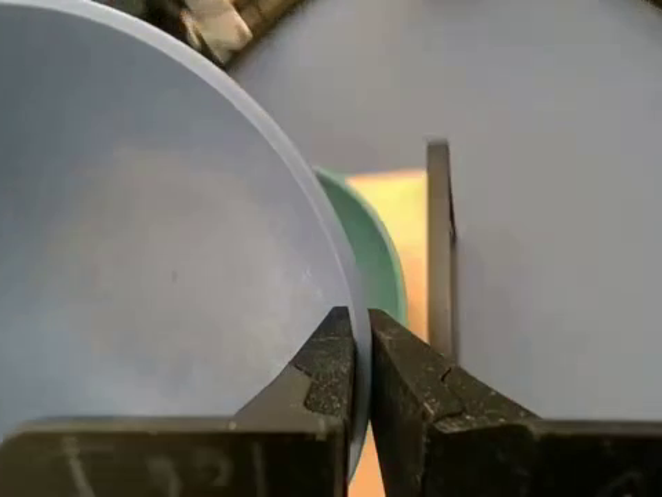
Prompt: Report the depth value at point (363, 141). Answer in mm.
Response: 464

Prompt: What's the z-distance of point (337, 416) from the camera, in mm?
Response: 59

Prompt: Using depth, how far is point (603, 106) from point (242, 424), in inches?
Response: 17.9

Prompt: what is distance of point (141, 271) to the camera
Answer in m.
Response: 0.131

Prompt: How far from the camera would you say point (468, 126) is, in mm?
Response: 431

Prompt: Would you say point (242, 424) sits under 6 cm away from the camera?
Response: yes

